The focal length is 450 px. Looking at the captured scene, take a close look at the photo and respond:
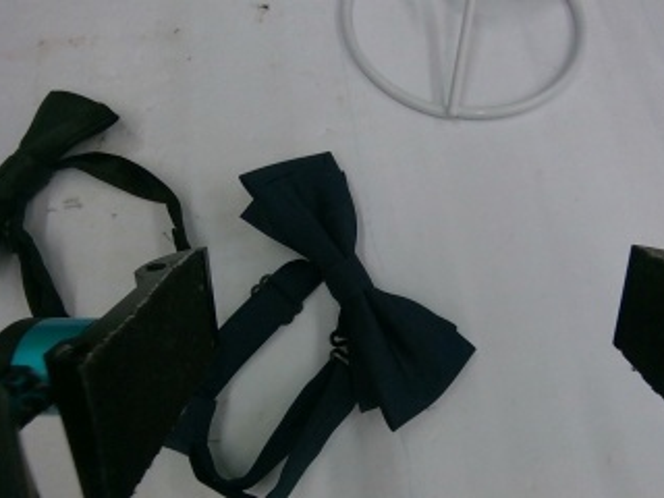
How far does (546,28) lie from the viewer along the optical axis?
246mm

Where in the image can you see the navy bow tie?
(360, 301)

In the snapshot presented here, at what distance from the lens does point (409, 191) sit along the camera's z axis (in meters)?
0.22

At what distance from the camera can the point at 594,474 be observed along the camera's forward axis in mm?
174

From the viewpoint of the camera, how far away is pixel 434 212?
213 millimetres

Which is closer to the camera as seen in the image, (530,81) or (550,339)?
(550,339)

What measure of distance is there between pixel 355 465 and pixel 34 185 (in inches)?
7.41

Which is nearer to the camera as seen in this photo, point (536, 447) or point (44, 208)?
point (536, 447)

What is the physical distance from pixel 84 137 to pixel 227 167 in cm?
6.4

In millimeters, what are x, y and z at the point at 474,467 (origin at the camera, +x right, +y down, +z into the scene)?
(57, 88, 177)

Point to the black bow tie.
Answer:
(9, 196)

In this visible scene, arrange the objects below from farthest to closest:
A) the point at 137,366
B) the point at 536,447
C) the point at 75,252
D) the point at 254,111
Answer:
the point at 254,111 → the point at 75,252 → the point at 536,447 → the point at 137,366

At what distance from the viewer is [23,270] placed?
0.649 feet

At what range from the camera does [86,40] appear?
0.827 ft

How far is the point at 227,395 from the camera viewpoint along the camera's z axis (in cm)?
19.1

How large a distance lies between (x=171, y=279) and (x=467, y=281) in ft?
0.50

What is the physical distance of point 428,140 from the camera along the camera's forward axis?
226 millimetres

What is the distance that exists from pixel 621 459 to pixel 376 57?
22.4 centimetres

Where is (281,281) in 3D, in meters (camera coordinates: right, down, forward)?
(-0.022, 0.014, 0.199)
